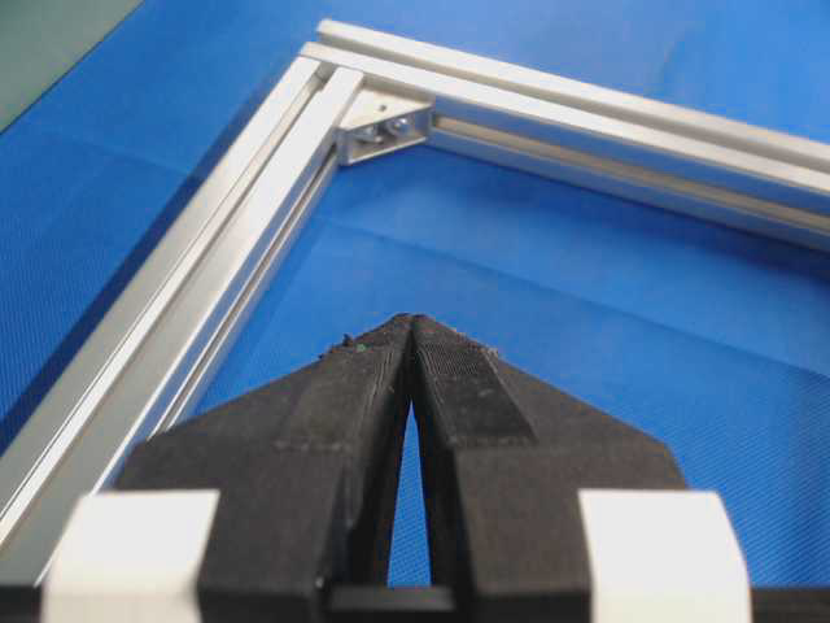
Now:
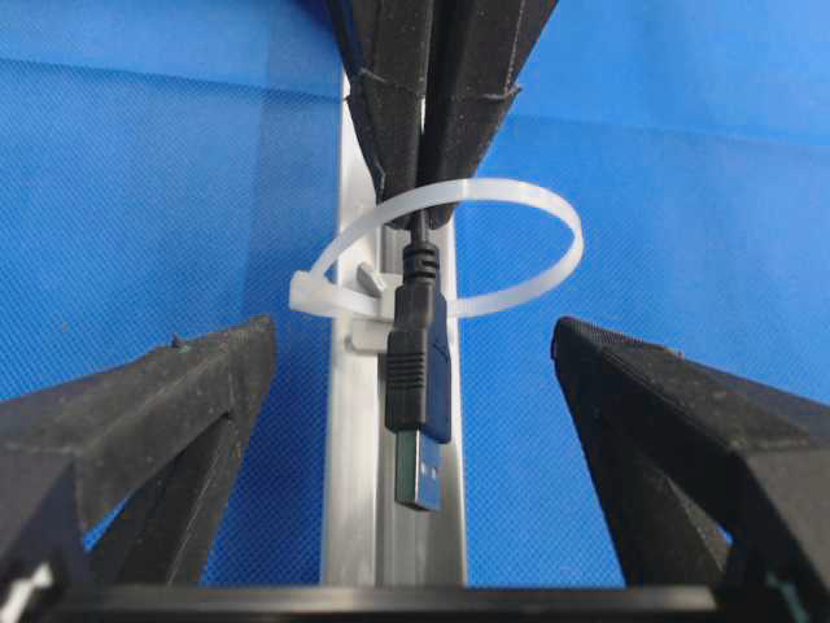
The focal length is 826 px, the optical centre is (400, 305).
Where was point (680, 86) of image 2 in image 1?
out of view
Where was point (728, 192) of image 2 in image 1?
out of view
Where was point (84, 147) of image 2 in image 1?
[732, 420]
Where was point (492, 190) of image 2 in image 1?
out of view
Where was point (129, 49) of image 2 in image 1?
[760, 336]
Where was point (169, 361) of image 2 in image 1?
on the gripper
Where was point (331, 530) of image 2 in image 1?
out of view
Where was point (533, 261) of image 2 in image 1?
out of view
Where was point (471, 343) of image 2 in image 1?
out of view
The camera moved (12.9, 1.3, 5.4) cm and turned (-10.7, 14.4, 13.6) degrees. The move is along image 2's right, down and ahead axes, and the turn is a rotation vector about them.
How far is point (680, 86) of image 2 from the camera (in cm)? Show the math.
In image 1: out of view, so can't triangulate
Estimated depth ~ 28.4 cm
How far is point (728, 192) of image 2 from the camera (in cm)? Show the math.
In image 1: out of view, so can't triangulate
Estimated depth ~ 26.3 cm
